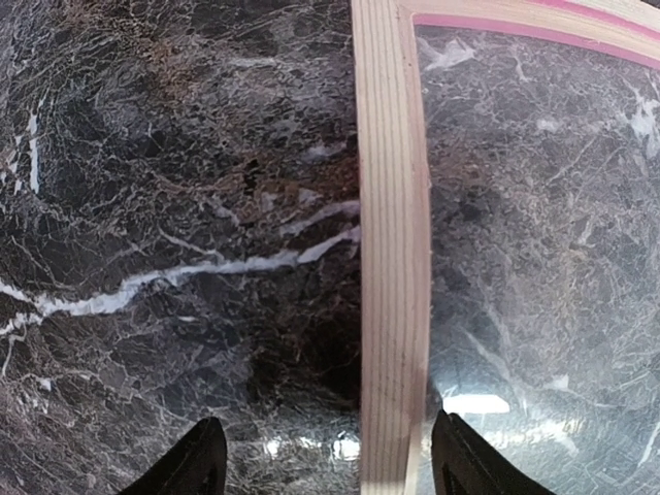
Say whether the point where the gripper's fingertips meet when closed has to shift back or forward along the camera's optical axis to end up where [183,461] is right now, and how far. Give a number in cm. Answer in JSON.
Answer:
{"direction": "back", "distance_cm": 2.7}

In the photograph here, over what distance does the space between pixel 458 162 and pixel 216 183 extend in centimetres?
7.9

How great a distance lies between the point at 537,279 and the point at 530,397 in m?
0.044

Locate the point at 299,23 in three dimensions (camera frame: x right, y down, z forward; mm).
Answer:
(-8, -79, 107)

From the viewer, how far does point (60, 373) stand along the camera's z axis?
123 mm

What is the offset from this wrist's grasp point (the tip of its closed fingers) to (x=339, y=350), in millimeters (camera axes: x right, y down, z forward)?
(4, -21, 18)

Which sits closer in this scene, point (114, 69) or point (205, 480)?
point (205, 480)

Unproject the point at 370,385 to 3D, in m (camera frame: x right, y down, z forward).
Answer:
(0.015, 0.041, 0.101)

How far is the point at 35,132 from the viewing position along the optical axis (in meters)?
0.119

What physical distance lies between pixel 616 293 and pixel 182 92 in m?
0.177

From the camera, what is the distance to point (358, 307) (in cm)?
11.0

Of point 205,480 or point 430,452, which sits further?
point 430,452

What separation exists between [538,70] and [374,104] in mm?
66

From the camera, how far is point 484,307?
106 mm

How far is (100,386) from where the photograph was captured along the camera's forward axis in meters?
0.121

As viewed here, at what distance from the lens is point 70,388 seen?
12.3 centimetres

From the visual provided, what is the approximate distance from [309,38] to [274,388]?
0.120 m

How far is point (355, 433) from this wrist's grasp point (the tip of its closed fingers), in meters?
0.024

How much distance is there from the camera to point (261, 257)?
11.2 centimetres

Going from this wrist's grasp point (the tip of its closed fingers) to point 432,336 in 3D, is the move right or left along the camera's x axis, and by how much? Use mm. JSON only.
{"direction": "right", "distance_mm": 33}

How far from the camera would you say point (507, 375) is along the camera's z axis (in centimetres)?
10.6

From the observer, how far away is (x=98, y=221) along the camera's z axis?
0.384ft

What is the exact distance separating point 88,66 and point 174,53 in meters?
0.045

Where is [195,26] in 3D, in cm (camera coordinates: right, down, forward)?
(-4.8, -8.4, 11.0)
